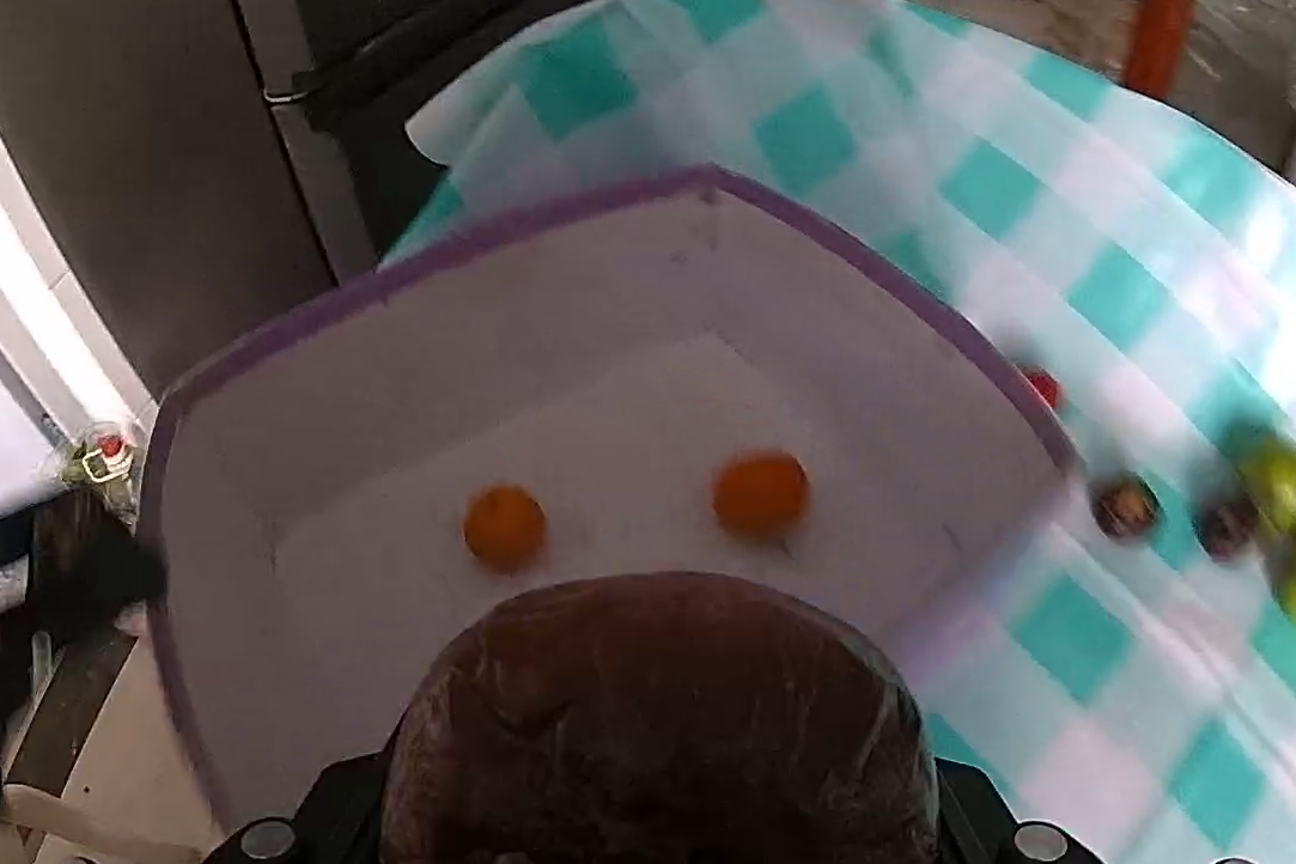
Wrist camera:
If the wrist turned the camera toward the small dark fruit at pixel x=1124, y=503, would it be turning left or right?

right

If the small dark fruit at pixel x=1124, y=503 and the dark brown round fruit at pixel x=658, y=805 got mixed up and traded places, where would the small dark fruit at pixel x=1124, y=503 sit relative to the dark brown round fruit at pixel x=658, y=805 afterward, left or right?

left

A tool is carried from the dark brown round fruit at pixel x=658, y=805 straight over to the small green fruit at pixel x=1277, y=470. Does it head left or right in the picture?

right

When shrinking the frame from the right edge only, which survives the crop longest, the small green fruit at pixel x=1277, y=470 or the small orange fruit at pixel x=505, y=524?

the small orange fruit

